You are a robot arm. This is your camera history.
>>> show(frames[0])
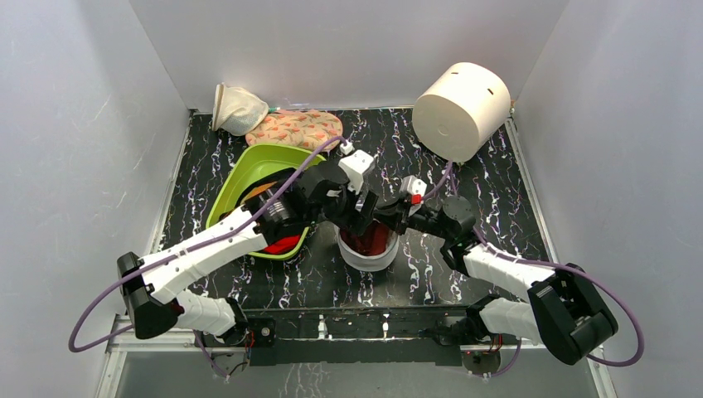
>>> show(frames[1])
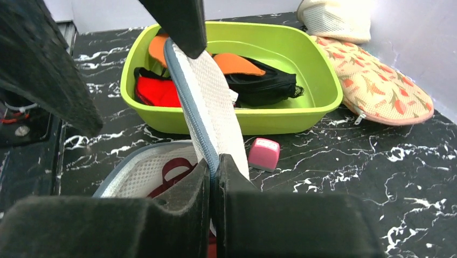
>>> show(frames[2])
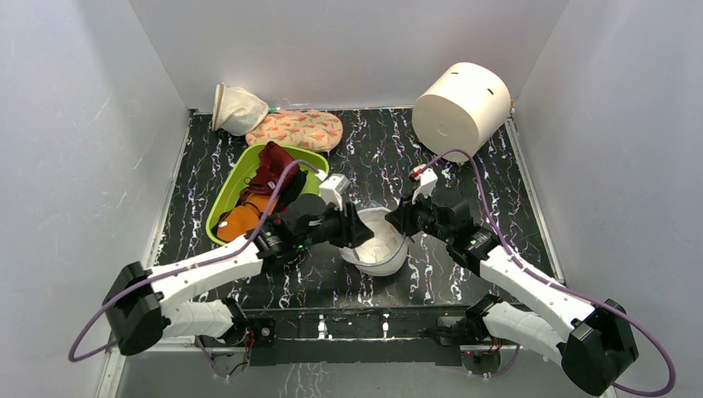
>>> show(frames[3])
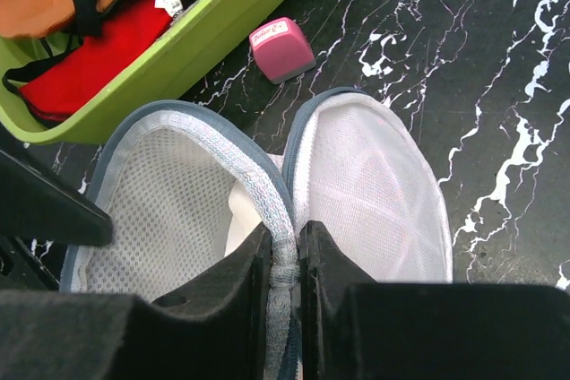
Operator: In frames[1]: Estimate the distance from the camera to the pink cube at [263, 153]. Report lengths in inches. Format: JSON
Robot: {"result_in": 13}
